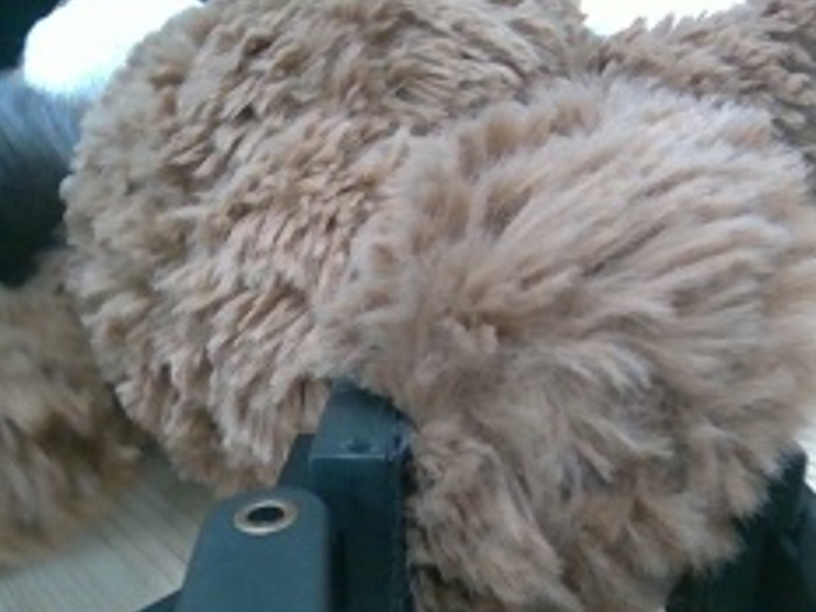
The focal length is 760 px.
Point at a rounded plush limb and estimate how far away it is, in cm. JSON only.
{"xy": [579, 309], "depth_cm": 7.7}
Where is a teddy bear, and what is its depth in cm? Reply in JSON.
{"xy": [429, 197], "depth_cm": 8.4}
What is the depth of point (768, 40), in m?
0.15
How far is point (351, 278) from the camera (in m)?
0.09
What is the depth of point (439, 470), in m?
0.08
